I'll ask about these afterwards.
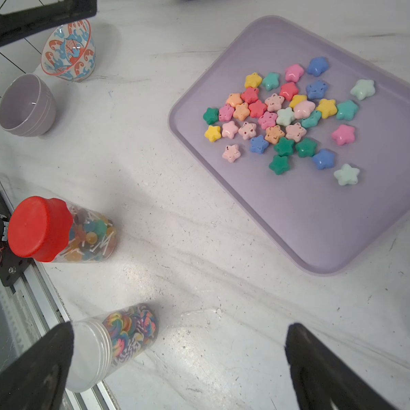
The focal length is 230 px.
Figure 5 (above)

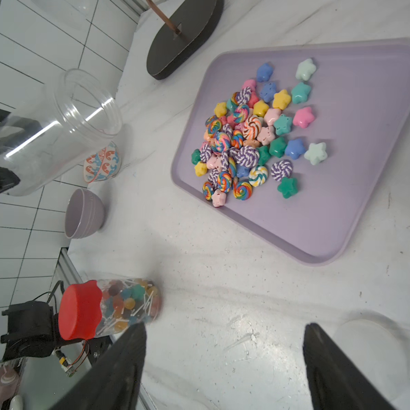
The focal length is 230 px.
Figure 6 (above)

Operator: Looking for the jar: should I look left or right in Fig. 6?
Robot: left
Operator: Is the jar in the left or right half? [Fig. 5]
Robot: left
